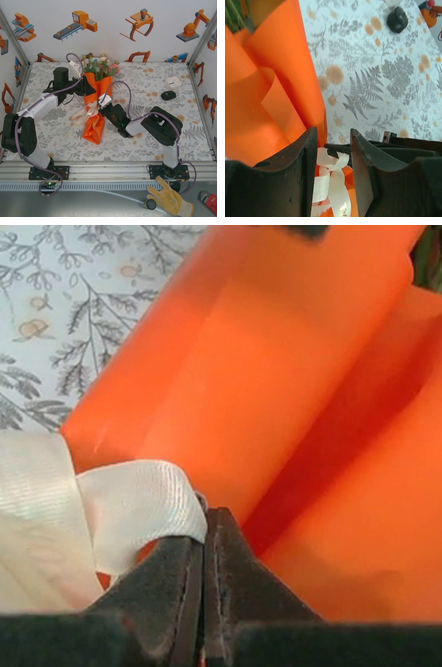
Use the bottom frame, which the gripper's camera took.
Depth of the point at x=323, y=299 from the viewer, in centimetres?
Approximately 20.0 cm.
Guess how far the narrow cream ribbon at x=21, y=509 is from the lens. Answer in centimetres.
Approximately 13.0 cm.
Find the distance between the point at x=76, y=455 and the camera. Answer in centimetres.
Approximately 18.8 cm.
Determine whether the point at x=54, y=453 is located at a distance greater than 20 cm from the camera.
No.
